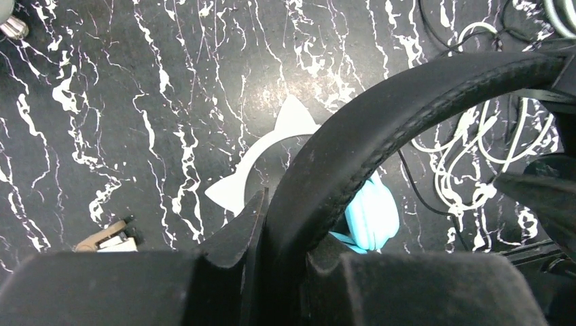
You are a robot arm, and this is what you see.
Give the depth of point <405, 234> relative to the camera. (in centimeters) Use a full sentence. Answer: Relative to the camera, point <405, 234> sits at a depth of 41 cm.
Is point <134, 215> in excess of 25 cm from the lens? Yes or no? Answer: Yes
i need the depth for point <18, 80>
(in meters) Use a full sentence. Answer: In this image, the depth of point <18, 80> is roughly 0.36 m.
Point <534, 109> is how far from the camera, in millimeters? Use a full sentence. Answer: The depth of point <534, 109> is 398 mm.
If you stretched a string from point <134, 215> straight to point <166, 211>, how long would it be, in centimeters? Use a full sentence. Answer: Point <134, 215> and point <166, 211> sit about 4 cm from each other.
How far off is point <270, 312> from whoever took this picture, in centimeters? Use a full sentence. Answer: The range from the camera to point <270, 312> is 9 cm.
